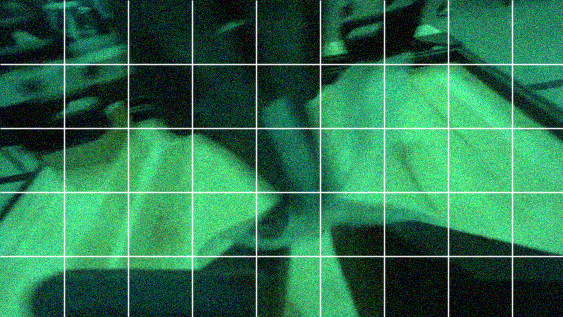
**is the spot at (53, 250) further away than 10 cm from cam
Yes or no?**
yes

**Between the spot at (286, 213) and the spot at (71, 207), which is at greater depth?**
The spot at (71, 207) sits farther back.

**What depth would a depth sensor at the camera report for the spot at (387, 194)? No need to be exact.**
The spot at (387, 194) sits about 32 cm away.

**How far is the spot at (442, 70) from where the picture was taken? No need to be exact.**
Around 49 cm.

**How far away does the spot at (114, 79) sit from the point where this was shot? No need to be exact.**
Approximately 11 cm.

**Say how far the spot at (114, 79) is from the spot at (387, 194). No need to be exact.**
Best guess: 28 cm.

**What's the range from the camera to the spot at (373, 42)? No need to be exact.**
About 15 cm.

